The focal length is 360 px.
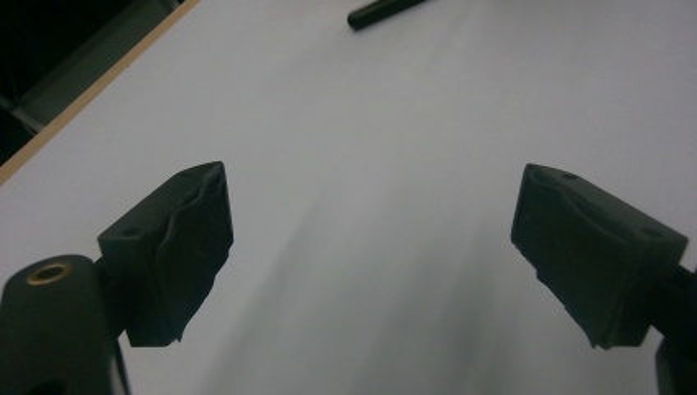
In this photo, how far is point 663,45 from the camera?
6.42 inches

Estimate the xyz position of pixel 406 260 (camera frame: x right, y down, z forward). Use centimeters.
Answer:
(2.4, 2.6, 14.5)

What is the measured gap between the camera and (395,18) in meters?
0.250

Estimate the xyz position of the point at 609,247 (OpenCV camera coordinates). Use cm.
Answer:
(5.1, 1.0, 7.0)

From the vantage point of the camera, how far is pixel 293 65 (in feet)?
0.854

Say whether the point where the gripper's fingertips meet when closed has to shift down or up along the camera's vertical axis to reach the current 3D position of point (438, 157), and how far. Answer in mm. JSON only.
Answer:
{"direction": "up", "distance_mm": 21}

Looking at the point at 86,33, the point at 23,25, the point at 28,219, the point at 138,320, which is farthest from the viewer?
the point at 86,33

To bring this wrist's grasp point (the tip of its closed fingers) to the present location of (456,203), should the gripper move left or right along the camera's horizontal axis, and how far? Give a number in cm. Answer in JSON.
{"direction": "right", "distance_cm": 3.6}

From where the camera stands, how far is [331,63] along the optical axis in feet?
0.804

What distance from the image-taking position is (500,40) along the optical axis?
0.201 m

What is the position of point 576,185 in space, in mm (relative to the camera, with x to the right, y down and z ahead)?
(53, -3, 82)

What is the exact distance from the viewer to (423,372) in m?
0.120

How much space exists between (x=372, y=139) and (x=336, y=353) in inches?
4.23

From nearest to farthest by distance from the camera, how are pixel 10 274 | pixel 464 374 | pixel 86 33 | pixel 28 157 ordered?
pixel 464 374 → pixel 10 274 → pixel 28 157 → pixel 86 33

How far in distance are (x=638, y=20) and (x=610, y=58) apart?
30 millimetres

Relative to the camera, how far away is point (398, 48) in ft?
0.752

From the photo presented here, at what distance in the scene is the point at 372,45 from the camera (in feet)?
0.791

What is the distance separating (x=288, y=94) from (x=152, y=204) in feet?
0.584

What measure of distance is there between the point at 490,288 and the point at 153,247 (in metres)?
0.110

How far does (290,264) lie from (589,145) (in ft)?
0.453

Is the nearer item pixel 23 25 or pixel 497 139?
pixel 497 139

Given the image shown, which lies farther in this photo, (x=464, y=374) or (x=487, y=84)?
(x=487, y=84)

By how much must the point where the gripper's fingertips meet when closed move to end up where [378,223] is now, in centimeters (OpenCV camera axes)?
(0.4, 0.9, 4.8)

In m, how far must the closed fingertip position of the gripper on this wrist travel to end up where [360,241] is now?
0.049

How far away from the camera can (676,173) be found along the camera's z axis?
13.0cm

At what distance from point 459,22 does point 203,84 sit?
200 millimetres

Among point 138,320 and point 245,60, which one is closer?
point 138,320
